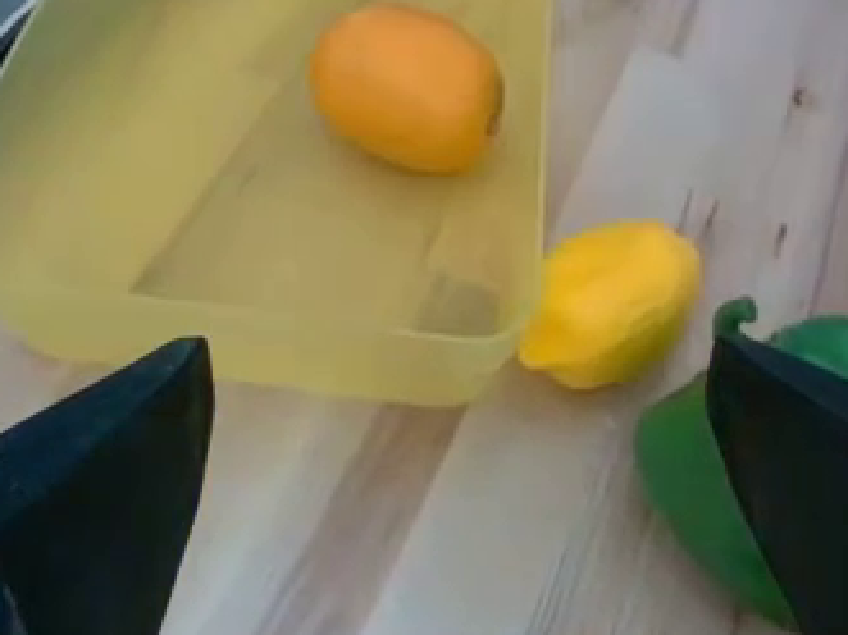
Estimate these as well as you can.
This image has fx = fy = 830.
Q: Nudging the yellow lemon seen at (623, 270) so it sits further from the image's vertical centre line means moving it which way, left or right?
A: right
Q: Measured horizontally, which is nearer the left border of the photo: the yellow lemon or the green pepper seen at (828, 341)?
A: the yellow lemon
